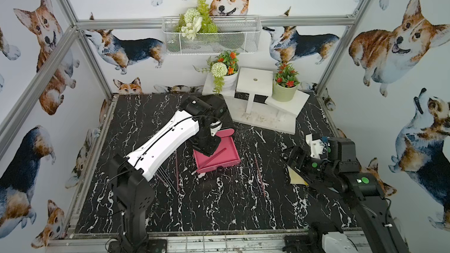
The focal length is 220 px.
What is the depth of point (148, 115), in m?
1.148
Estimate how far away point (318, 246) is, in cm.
66.9
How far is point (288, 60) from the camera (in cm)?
113.5
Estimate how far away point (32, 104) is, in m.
0.664
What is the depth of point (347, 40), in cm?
102.2
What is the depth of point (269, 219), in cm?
82.0
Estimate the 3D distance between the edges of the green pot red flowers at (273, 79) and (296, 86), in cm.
9.6
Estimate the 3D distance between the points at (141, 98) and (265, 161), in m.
0.733
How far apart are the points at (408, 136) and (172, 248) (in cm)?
88.8
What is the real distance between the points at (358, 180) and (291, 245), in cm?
38.7
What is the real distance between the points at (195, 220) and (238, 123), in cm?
48.8
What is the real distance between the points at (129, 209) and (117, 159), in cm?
12.2
